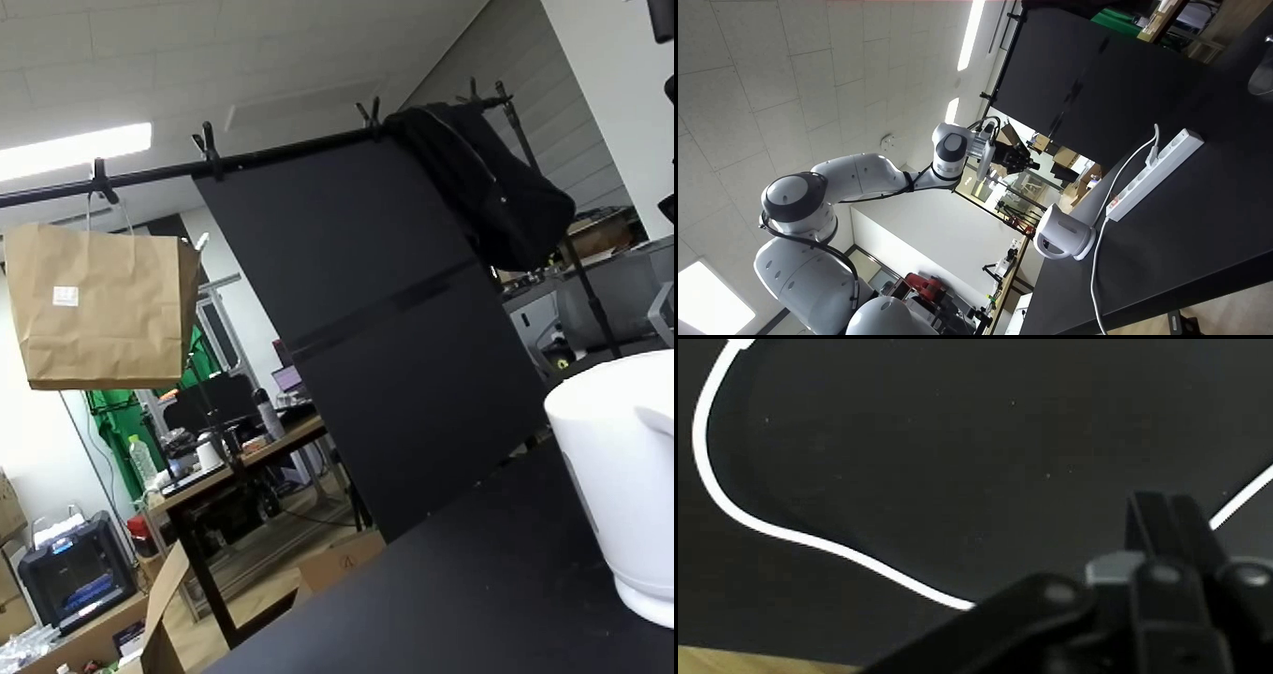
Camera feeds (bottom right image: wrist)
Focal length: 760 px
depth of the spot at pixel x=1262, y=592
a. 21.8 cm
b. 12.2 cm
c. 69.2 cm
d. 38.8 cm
b.
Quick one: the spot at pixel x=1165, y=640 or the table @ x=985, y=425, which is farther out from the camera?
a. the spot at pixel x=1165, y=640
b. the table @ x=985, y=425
b.
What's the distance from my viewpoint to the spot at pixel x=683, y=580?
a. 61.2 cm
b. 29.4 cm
a.
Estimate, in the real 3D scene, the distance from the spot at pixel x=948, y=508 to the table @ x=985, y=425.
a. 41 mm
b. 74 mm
b.
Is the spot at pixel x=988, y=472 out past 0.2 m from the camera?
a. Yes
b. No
a.
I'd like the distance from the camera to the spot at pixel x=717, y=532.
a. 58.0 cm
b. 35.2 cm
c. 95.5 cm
a.
